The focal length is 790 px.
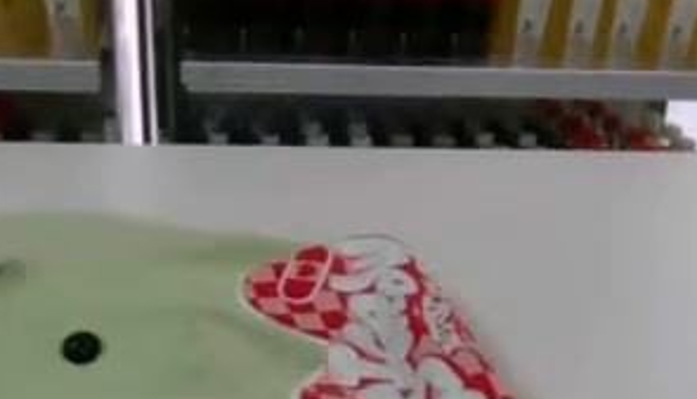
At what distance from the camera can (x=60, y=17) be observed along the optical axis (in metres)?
1.00

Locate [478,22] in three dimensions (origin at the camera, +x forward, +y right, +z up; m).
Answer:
(1.107, 0.177, 0.238)

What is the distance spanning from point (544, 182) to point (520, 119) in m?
0.85

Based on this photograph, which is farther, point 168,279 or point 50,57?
point 50,57

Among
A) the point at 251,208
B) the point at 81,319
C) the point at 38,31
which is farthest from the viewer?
the point at 38,31

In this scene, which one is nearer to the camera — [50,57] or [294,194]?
[294,194]

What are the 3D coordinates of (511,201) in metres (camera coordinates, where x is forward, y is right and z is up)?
(0.501, 0.103, -0.003)

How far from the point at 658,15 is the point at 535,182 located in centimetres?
71.4

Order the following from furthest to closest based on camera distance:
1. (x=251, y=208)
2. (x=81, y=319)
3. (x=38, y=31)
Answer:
1. (x=38, y=31)
2. (x=251, y=208)
3. (x=81, y=319)

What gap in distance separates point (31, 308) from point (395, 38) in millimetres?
838

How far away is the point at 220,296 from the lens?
1.104ft

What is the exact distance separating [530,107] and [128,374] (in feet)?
3.78

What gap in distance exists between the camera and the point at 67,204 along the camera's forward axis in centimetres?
44.7

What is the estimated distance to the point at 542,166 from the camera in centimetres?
56.5

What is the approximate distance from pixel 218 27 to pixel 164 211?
25.40 inches

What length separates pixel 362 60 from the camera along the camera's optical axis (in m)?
1.07

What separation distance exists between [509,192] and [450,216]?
6.0 centimetres

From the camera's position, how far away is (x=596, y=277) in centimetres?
41.4

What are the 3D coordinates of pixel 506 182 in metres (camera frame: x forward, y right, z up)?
(0.531, 0.106, 0.010)

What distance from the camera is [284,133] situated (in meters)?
1.26

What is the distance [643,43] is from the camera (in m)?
1.15

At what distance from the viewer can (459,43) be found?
1.11 m
